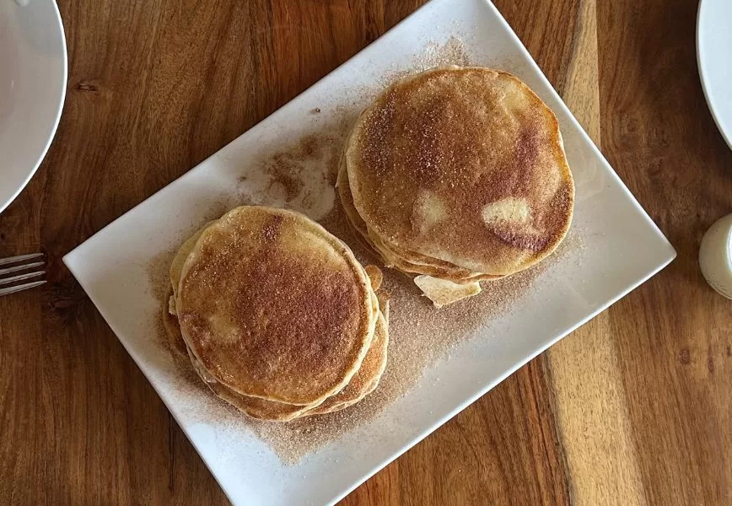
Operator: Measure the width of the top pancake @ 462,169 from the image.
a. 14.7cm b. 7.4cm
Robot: a
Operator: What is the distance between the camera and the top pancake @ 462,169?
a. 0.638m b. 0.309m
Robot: a
